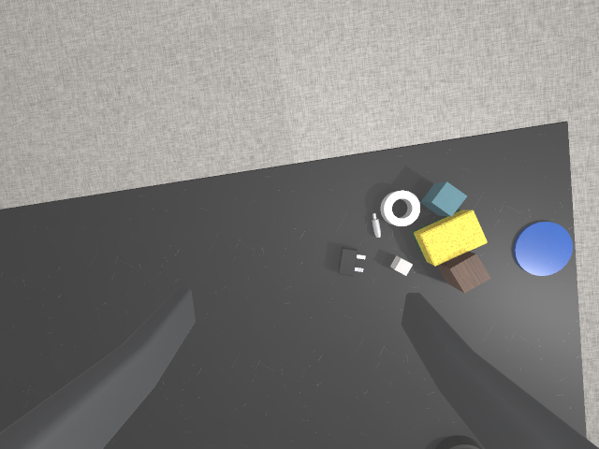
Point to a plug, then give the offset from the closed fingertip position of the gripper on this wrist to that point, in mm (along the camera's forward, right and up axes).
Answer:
[349,261], offset (299, 83, -26)

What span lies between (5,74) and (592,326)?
3.343m

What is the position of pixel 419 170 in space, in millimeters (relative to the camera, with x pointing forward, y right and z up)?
(399, 199, 89)

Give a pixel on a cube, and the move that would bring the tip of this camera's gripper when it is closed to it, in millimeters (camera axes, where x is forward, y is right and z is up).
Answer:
(401, 266), offset (290, 165, -32)

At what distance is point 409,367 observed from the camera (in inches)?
16.82

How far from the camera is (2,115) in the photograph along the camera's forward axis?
128.8 centimetres

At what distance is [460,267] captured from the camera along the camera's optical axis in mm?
365

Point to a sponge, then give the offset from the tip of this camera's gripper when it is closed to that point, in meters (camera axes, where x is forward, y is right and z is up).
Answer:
(449,237), offset (0.272, 0.233, 0.016)

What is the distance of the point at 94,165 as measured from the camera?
1.289 metres

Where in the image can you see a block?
(444,199)

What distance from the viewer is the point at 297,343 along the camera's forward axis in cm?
43.2

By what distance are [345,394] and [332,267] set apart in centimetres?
23.4

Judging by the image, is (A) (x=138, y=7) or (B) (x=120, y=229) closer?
(B) (x=120, y=229)

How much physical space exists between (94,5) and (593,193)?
267.4 cm

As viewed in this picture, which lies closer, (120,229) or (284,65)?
(120,229)

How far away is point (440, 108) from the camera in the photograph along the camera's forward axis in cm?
119.4

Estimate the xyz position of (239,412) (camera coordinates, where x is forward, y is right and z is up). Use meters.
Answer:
(0.448, -0.112, -0.348)

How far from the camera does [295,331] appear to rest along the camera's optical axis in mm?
430

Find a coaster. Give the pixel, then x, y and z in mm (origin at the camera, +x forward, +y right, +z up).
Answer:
[543, 248], at (397, 401, -39)

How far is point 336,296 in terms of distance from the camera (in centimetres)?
42.2

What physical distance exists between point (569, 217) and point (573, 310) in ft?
0.518
